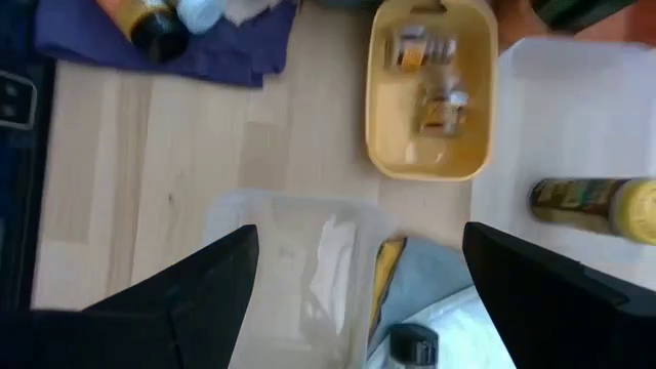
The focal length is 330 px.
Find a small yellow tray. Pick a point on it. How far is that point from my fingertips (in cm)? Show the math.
Where the fingertips would meet: at (359, 242), depth: about 10.9 cm
Small yellow tray: at (411, 157), depth: about 33.5 cm
Forward = object depth - fingertip depth = 33.5 - 10.9 = 22.6 cm
Right of the fingertips: about 7.5 cm
Down from the fingertips: about -4.7 cm
Total distance = sqrt(forward^2 + right^2 + down^2) = sqrt(22.6^2 + 7.5^2 + (-4.7)^2) = 24.3 cm
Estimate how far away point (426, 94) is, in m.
0.32
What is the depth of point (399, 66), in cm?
32.2
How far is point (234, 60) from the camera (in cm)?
31.6
